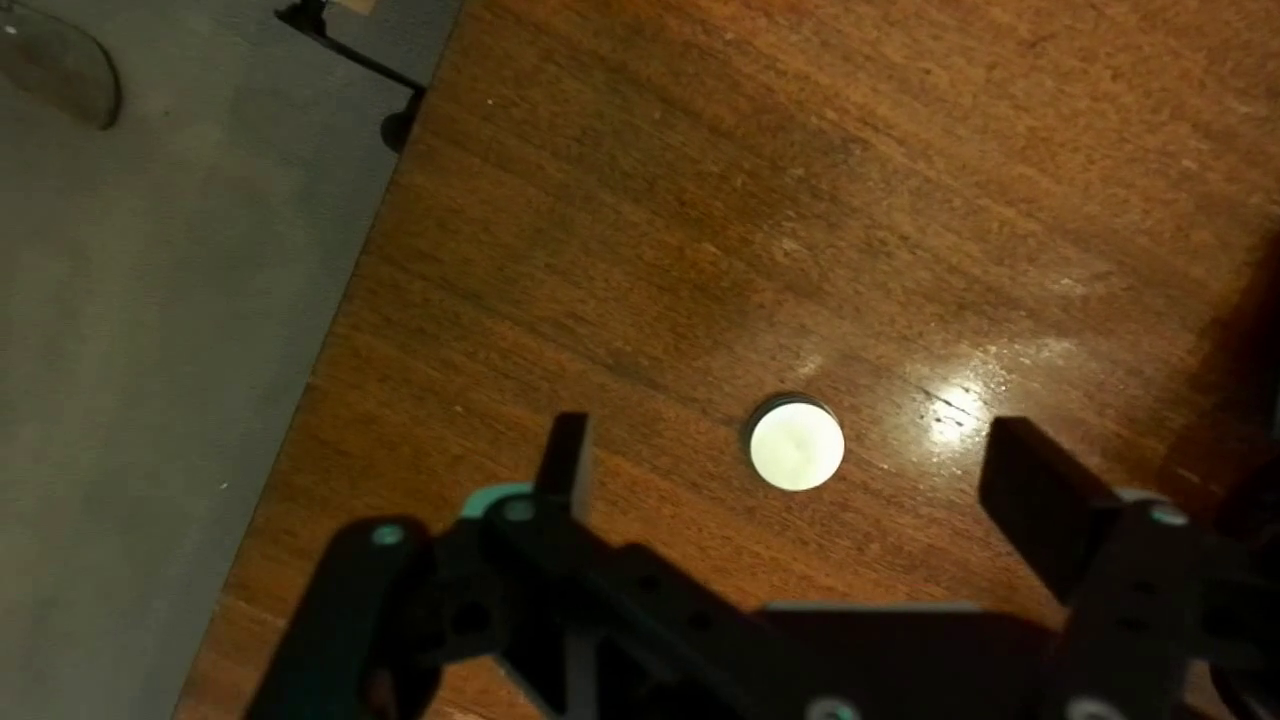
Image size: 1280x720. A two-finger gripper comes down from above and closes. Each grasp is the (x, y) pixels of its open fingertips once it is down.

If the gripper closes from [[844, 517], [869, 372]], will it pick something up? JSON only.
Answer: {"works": false, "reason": "misses"}

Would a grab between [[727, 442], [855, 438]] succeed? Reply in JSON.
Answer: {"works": true}

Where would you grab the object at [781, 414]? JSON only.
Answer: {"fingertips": [[727, 465], [857, 411]]}

